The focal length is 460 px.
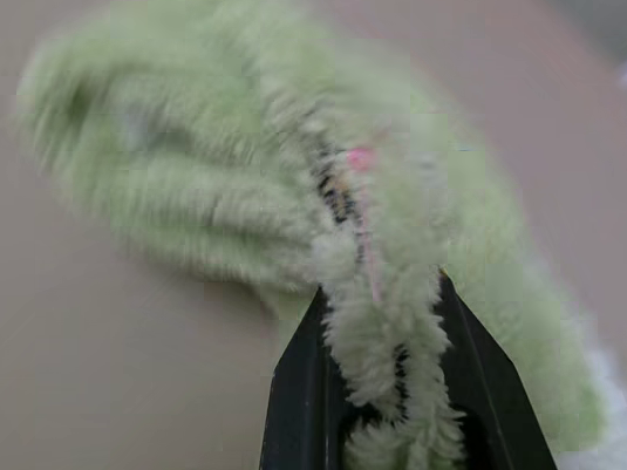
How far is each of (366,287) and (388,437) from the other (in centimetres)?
2.0

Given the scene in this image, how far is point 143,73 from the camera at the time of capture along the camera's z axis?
8.7cm

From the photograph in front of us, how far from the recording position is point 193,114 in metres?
0.09

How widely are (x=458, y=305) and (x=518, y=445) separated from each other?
20 mm

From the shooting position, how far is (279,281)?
9.0 centimetres

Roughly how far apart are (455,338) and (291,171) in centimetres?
3.8

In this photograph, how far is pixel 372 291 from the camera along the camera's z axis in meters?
0.07

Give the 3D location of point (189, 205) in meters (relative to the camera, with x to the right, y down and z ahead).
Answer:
(-0.023, -0.006, 0.089)

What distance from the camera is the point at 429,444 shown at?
0.06 m

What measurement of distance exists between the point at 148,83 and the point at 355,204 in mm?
47

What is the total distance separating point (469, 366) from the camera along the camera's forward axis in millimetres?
62

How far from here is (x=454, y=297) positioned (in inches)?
2.63

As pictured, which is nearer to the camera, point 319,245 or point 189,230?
point 319,245

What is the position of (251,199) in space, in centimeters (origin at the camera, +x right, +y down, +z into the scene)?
(-1.1, -0.6, 8.3)

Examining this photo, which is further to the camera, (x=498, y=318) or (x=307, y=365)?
(x=498, y=318)

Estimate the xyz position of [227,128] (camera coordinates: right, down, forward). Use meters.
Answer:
(-0.015, -0.019, 0.084)

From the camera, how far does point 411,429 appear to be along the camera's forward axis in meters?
0.06

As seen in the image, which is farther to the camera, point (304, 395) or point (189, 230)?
point (189, 230)

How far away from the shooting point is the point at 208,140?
8.5 cm

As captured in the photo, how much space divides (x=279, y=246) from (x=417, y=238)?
0.084 feet
